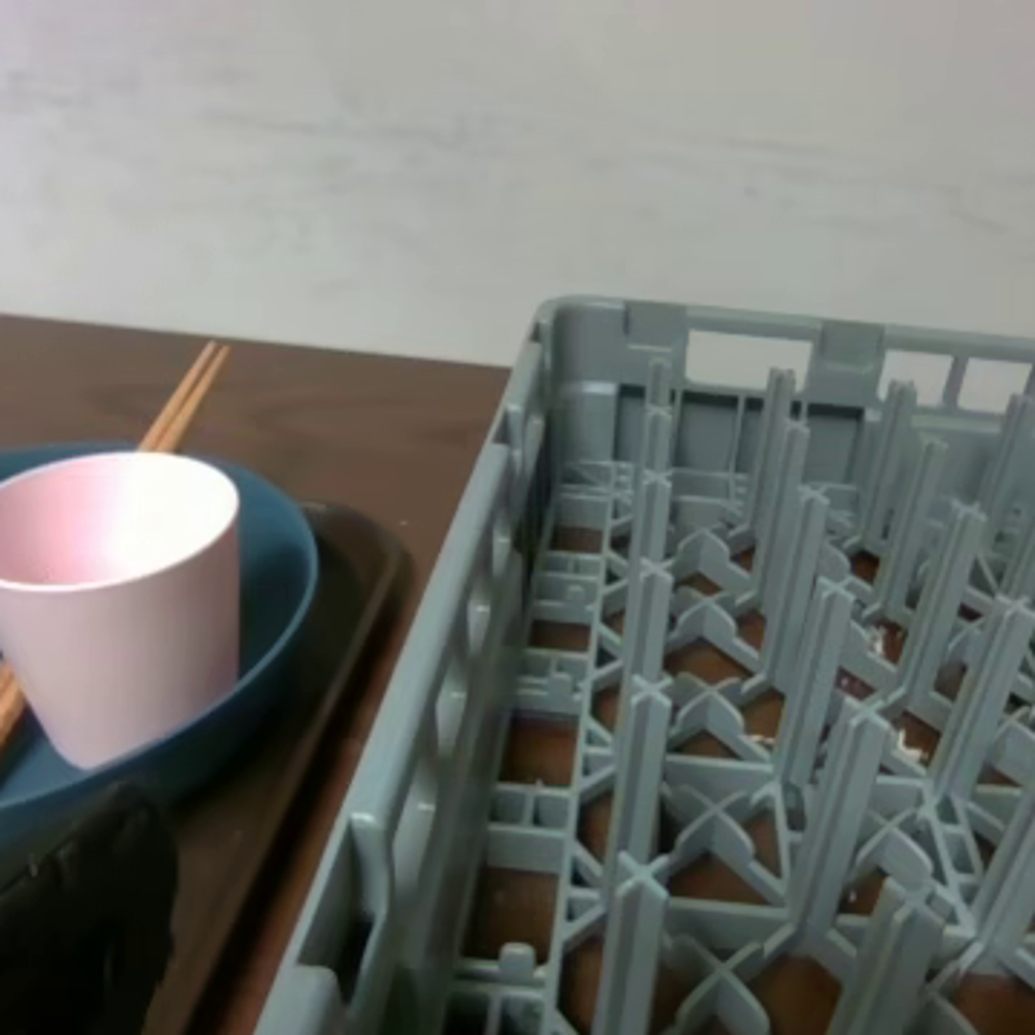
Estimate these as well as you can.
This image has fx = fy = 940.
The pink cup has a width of 0.070 metres.
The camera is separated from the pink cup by 0.305 metres.
